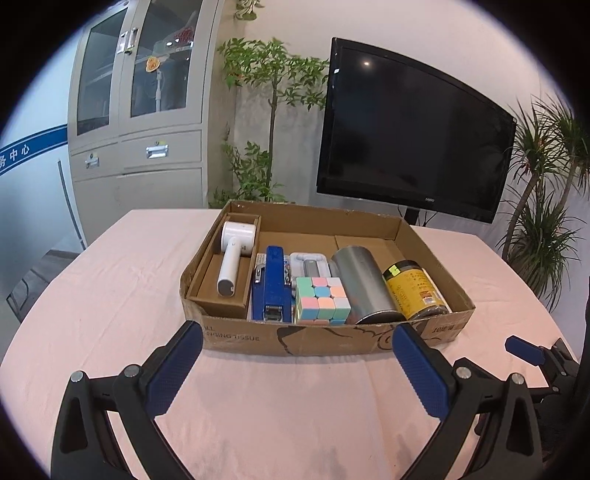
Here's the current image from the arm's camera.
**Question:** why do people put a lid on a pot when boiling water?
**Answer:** it keeps the heat in so the water boils faster.

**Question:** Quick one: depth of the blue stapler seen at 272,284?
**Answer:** 288 mm

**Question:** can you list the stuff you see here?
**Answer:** there's a cardboard box, a white handheld gadget, a blue stapler, a pastel cube, a grey cylinder, a yellow can, a tv, a cabinet, some plants and black gripper arms.

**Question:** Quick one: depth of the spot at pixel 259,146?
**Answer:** 963 mm

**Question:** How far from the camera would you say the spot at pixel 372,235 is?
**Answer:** 555 mm

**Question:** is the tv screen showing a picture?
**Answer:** no, the screen is dark.

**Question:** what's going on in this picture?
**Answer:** a cardboard box holding a few household and office items sits on a table with a pale pink cloth, with robot grippers in front and a screen, cabinet and plants behind.

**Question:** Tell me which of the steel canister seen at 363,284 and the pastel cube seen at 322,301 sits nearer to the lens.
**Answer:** the pastel cube

